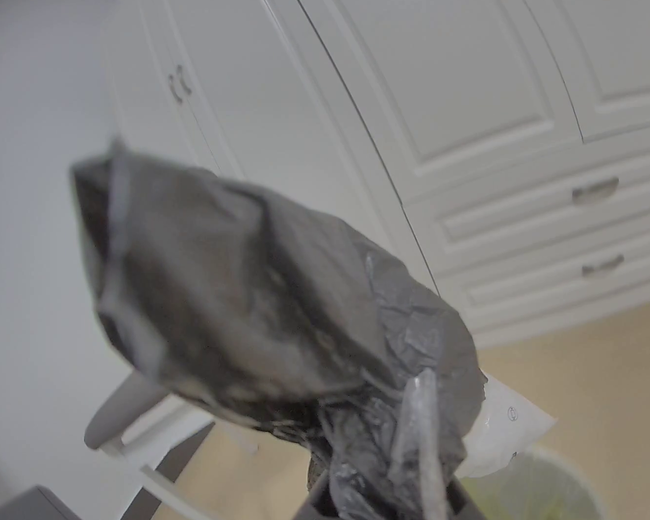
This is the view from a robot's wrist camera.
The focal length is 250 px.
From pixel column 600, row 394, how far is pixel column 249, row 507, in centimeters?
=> 86.4
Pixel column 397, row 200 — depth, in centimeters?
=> 52.5
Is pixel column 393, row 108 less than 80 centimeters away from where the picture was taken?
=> Yes.
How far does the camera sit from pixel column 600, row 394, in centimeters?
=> 25.7
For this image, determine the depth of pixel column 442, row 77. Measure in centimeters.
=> 39.3
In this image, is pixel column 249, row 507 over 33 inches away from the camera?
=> No.
